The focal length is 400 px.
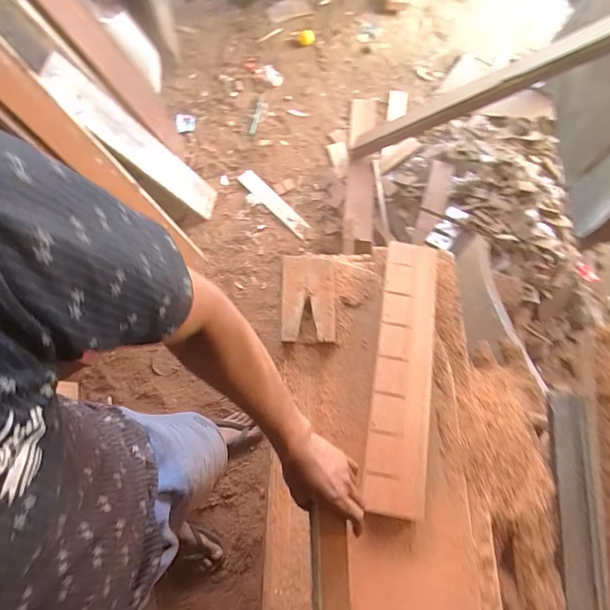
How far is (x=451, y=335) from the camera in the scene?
88.7 centimetres

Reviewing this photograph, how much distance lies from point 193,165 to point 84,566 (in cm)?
176.8

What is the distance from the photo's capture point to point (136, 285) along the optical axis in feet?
0.836

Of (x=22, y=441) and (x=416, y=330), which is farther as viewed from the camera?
(x=416, y=330)

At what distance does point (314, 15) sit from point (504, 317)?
1.966m

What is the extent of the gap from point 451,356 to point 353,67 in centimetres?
182.0

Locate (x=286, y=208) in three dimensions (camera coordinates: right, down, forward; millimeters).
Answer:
(-80, -425, 1731)

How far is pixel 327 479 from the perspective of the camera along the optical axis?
0.523m

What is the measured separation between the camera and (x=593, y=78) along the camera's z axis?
138.9 cm

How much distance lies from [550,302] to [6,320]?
1.857m

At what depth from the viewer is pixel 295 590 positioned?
2.258 feet

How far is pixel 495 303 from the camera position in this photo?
126.1 cm

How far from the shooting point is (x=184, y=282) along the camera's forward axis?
309 mm

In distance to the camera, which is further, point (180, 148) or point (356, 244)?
point (180, 148)

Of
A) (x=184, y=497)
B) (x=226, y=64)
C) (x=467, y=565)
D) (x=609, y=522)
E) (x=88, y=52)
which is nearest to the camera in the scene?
(x=184, y=497)

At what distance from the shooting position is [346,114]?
1928 mm

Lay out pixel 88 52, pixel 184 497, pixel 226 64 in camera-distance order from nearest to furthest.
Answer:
pixel 184 497, pixel 88 52, pixel 226 64

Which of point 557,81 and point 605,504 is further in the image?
point 557,81

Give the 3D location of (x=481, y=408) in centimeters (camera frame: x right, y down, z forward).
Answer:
(37.6, 22.1, 84.2)

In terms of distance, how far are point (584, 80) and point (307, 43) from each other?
1.343m

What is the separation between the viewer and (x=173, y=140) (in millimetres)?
1804

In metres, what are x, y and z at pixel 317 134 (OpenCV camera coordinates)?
(0.062, -0.815, 1.877)

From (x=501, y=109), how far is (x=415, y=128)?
0.897 metres
